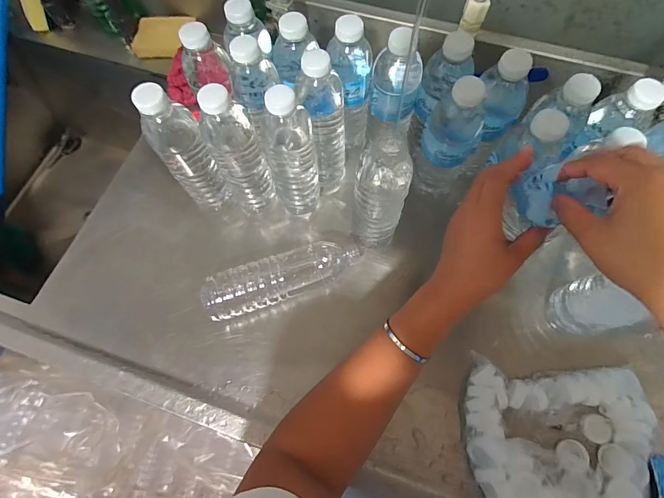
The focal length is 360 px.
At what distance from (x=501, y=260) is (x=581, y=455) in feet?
0.91

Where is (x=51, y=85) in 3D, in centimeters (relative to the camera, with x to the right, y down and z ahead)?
(-73.1, -42.9, 94.5)

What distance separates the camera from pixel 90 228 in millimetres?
517

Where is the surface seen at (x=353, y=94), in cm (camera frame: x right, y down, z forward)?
(2.8, -19.5, 45.2)

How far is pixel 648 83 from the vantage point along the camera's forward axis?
13.83 inches

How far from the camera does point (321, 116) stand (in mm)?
440

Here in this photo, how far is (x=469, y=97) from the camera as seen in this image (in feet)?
1.20

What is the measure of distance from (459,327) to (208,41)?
46.9 centimetres

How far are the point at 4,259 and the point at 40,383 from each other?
0.50 meters

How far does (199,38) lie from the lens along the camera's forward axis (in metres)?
0.40

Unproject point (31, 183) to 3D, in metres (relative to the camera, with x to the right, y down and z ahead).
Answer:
(-0.794, -0.175, 0.965)

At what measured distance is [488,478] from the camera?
1.295 ft

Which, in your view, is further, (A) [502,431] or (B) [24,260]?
(B) [24,260]

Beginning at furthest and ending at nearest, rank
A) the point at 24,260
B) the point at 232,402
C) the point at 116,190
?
the point at 24,260
the point at 116,190
the point at 232,402

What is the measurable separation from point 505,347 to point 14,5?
102.7 centimetres

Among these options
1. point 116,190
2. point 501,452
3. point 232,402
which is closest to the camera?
point 501,452

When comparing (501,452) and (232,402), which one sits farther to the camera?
(232,402)

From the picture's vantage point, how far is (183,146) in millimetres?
422

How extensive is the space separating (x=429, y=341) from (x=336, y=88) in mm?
298

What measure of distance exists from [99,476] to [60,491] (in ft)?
0.18

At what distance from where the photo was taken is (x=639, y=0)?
49.0 centimetres

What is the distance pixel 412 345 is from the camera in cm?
32.9

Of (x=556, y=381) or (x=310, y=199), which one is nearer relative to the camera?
(x=556, y=381)
